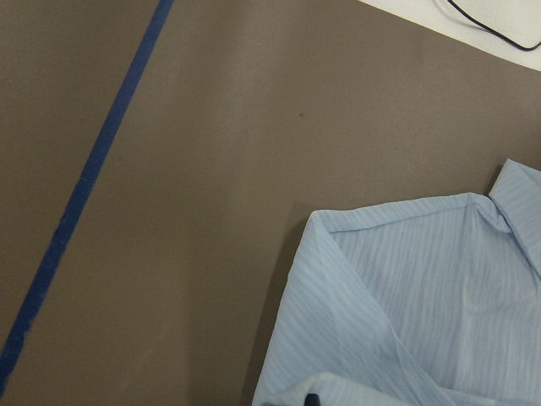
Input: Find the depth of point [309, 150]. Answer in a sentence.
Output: Relative to the camera, point [309, 150] sits at a depth of 28.3 cm.
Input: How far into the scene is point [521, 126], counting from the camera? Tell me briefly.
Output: Measured from the camera, point [521, 126] is 32.4 cm away.
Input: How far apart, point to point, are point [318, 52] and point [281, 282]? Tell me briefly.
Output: The distance separating point [318, 52] and point [281, 282] is roughly 17.8 cm.
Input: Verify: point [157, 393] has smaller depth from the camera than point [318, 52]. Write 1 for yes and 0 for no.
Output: 1
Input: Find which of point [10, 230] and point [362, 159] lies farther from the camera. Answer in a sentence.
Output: Comparing point [362, 159] and point [10, 230], the more distant object is point [362, 159].
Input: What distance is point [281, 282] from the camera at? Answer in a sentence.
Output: From the look of it, point [281, 282] is 25.6 cm from the camera.
